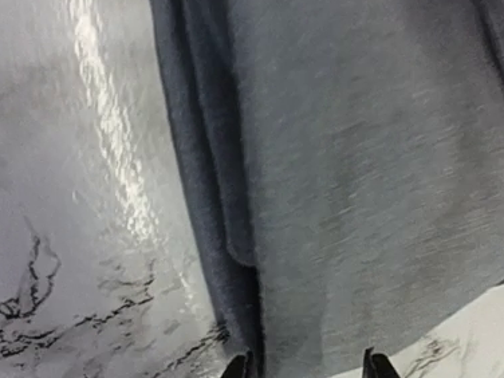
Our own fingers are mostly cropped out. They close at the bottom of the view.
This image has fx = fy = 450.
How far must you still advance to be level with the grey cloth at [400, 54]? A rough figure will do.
3 inches

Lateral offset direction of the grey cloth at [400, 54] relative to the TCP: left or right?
right

